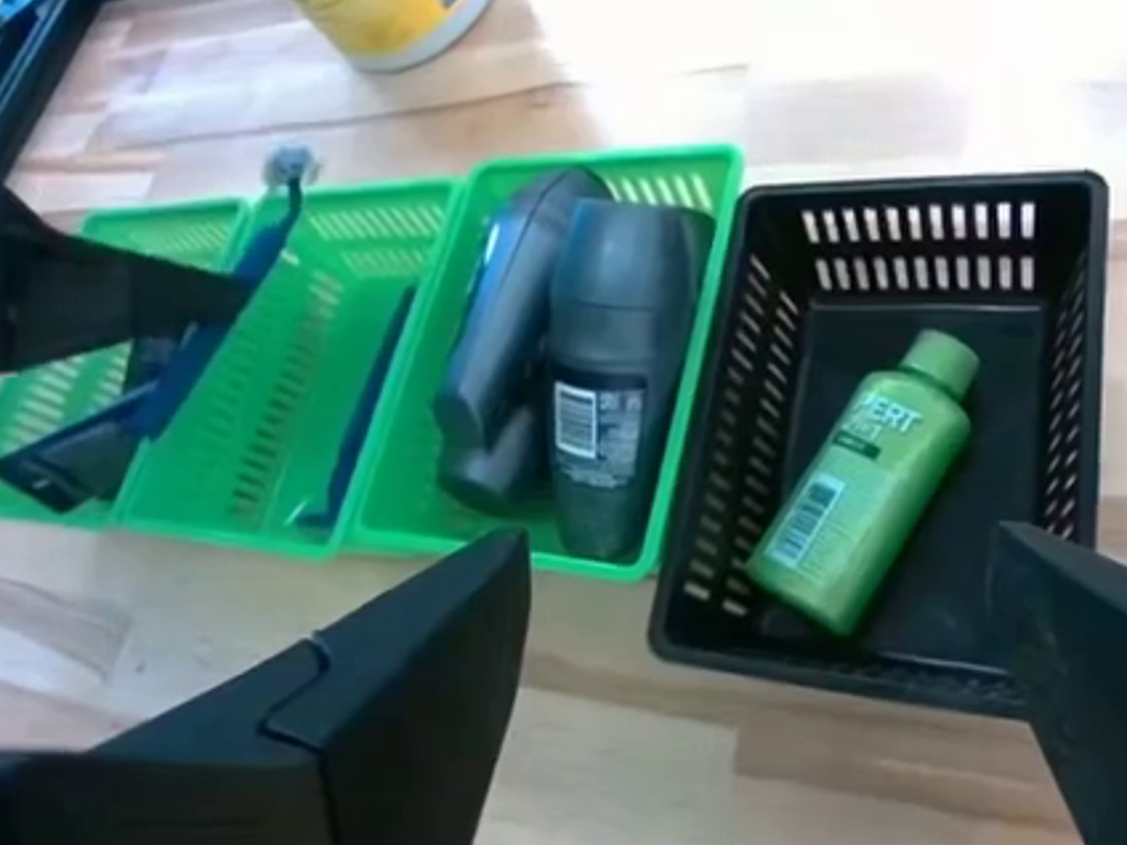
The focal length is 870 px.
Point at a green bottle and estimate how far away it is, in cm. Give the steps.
Location: (862, 495)
Edges: (795, 607), (961, 341)
Apparent size = √((961 - 795)² + (607 - 341)²) = 314 px
Actual size ≈ 9.8 cm
Depth = focal length × actual size / apparent size = 870 × 9.8 / 314 = 27.2 cm
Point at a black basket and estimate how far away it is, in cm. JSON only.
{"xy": [1061, 219], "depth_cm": 25.8}
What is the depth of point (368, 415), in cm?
35.4
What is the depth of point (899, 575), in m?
0.272
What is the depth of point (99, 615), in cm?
39.0
